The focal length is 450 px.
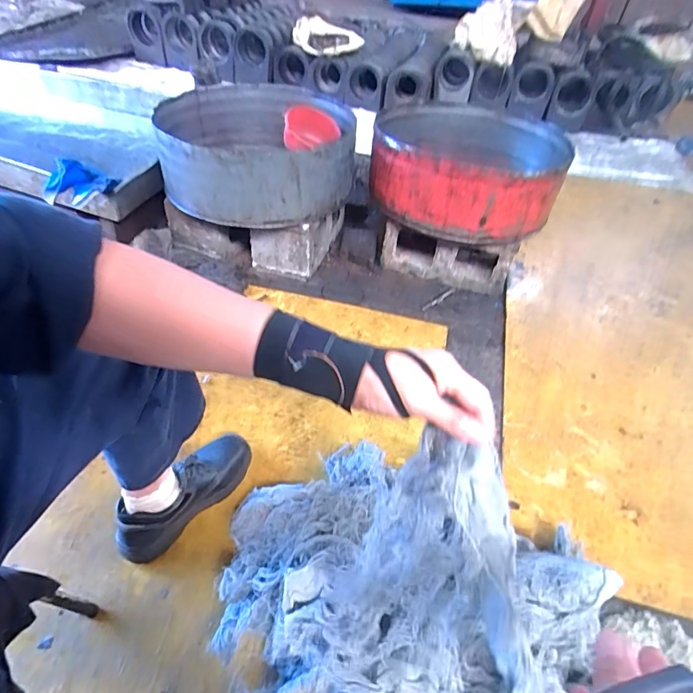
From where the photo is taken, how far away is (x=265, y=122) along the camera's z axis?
4.883 feet

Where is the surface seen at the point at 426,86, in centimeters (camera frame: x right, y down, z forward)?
(41.3, -135.2, 233.5)

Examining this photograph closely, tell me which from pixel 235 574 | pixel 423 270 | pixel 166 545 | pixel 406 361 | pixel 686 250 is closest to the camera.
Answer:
pixel 406 361

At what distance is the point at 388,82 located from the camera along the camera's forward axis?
244.1 cm

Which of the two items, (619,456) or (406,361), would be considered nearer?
(406,361)

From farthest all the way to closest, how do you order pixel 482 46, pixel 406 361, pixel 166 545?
pixel 482 46 > pixel 166 545 > pixel 406 361

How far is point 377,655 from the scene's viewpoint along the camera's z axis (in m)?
0.473

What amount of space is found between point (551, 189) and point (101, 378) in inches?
43.91

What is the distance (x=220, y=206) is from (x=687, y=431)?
124.5 centimetres

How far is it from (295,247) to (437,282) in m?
0.430

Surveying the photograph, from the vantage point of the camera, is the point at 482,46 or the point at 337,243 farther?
the point at 482,46

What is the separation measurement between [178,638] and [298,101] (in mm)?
1453

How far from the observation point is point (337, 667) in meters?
0.507

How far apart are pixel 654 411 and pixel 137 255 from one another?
1150 mm

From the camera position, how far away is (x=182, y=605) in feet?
2.297

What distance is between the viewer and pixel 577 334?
1198mm

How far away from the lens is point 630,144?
2.177 m

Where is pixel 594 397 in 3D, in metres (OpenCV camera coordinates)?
(0.592, 0.122, 1.059)

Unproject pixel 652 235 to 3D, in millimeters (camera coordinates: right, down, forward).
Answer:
(1149, -416, 1671)

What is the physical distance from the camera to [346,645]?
506 mm

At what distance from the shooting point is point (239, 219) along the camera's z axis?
3.858ft

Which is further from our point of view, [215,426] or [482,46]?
[482,46]

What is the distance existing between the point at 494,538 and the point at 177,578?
58.2cm
